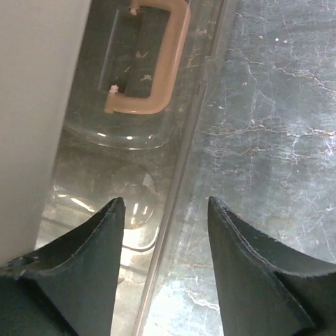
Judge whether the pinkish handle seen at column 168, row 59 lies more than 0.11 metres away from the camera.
Yes.

